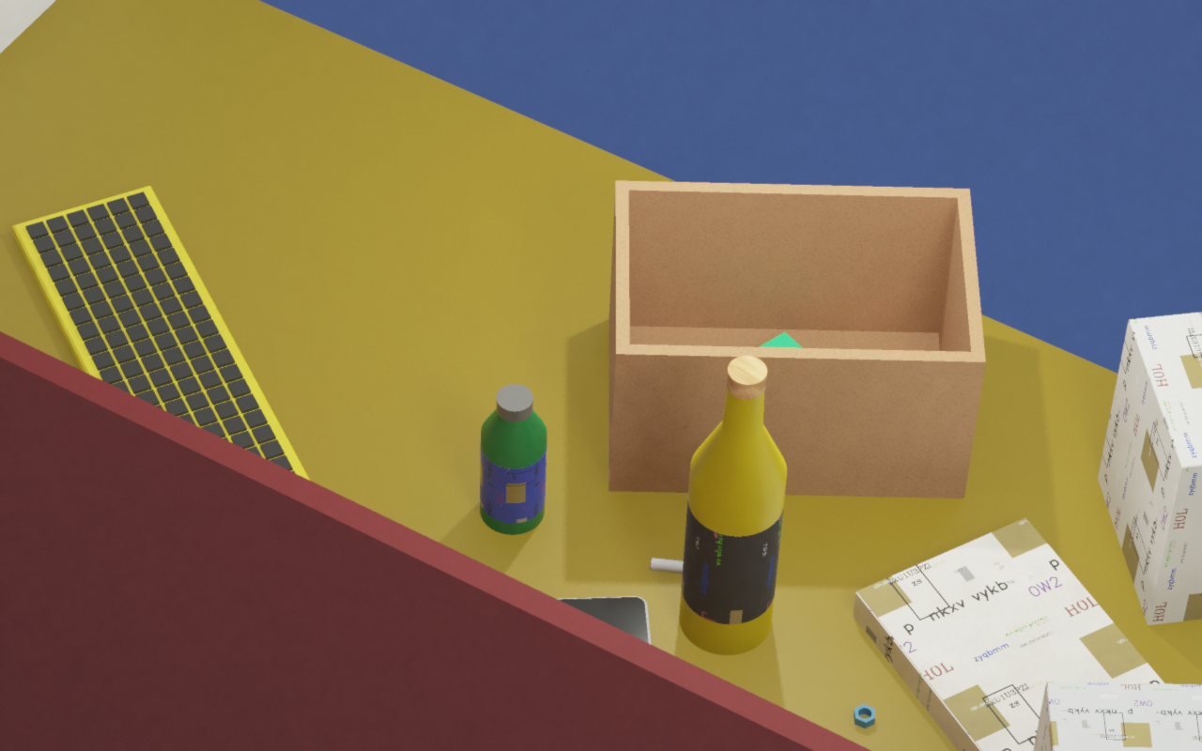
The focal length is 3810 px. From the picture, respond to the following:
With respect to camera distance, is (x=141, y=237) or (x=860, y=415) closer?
(x=860, y=415)

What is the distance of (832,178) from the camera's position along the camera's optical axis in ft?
14.775

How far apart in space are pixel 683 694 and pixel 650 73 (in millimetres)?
2179

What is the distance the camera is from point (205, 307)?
332.0 centimetres

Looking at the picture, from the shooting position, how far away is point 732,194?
3.221m

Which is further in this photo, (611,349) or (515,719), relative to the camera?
(611,349)

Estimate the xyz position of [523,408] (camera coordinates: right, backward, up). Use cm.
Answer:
(-6.3, -308.5, -2.7)

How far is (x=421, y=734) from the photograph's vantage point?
8.919 ft

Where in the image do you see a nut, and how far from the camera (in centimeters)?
(866, 712), 306.0 centimeters

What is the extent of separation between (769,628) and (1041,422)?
0.339 meters

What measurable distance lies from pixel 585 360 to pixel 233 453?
2.375 feet

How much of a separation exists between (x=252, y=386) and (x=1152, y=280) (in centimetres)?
148.3

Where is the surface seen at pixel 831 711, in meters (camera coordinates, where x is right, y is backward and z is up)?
(0.185, -3.064, -0.270)

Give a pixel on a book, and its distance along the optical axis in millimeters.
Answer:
(994, 636), 3080 millimeters

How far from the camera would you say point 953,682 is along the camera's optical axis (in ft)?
9.997

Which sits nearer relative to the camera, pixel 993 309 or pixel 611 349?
pixel 611 349

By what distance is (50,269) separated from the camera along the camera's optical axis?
334.4 cm

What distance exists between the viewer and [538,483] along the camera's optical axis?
314.6 cm

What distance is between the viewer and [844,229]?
3252mm
